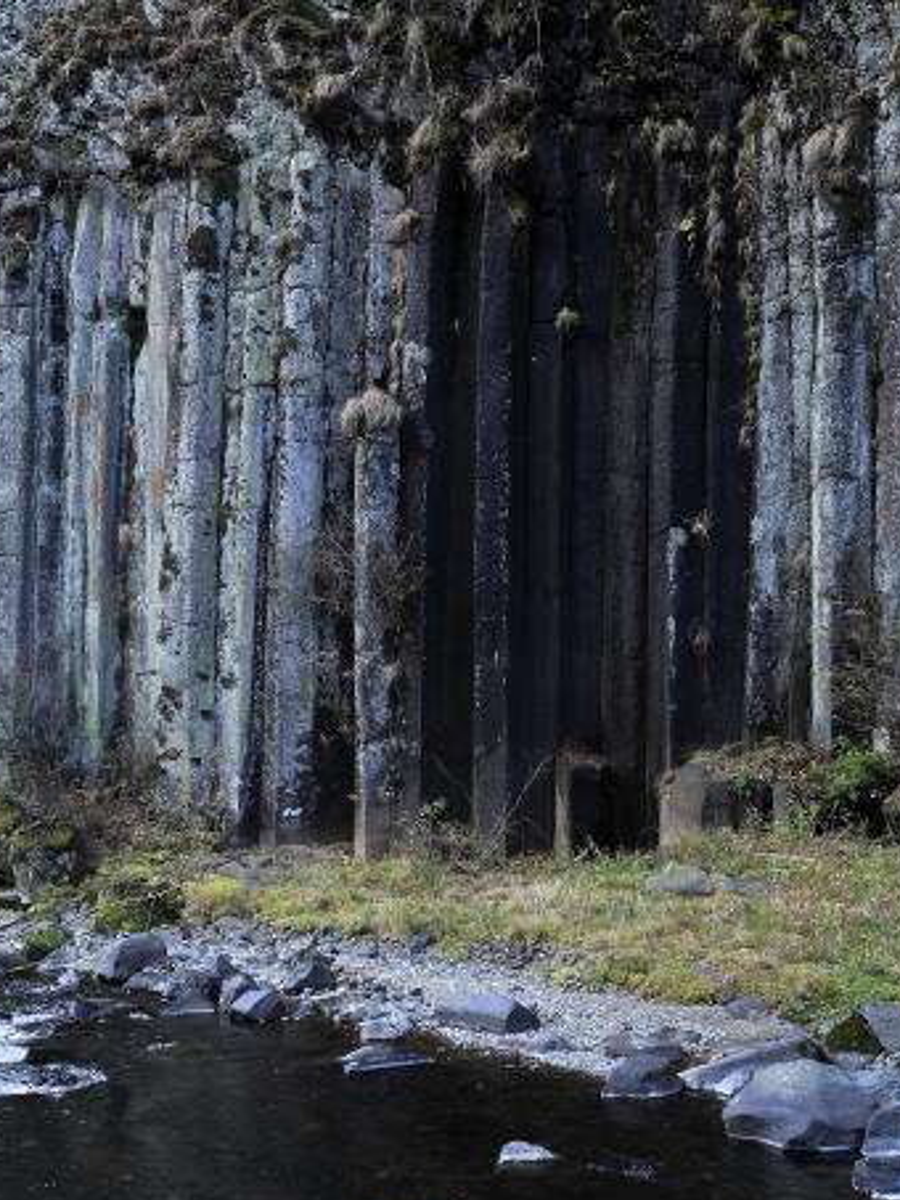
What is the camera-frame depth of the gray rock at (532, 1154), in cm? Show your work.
Opposite edges: (497, 1155), (561, 1155)
Real size parallel to the image plane ≈ 27.4 cm
Size in the image = 561 - 497 = 64 px
Focal length ≈ 1540 px
Distance from the camera = focal length * real size / size in the image = 1540 * 27.4 / 64 = 659.3 cm
